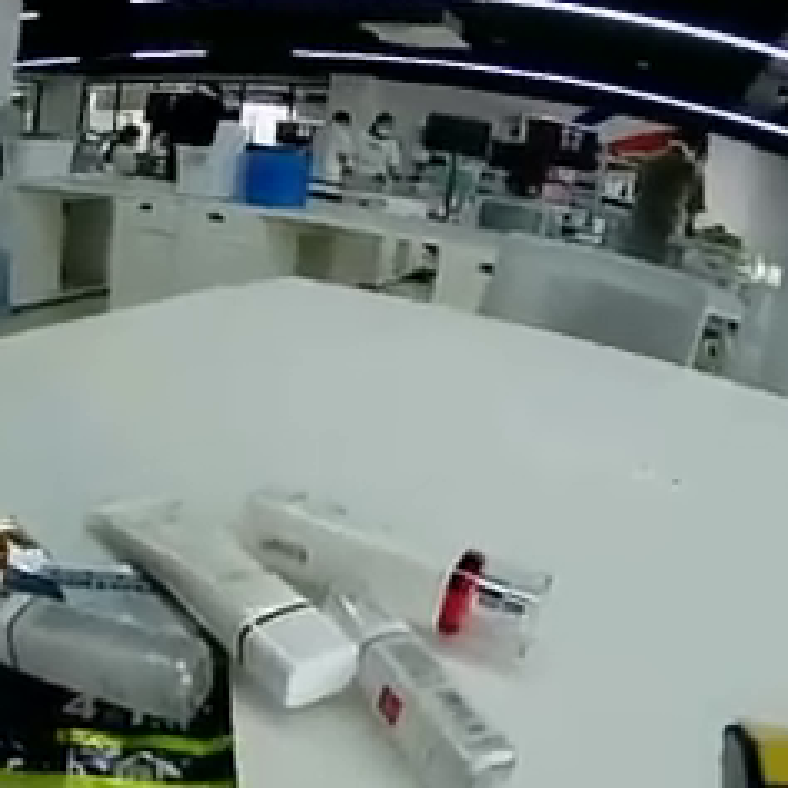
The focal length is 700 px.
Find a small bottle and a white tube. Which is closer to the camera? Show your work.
Small bottle: pixel (433, 726), depth ≈ 24.7 cm
White tube: pixel (277, 636), depth ≈ 28.4 cm
Depths: 24.7 < 28.4
Closer to the camera: small bottle
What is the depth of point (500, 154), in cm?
447.4
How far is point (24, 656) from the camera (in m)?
0.261
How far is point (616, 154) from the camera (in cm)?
429.2
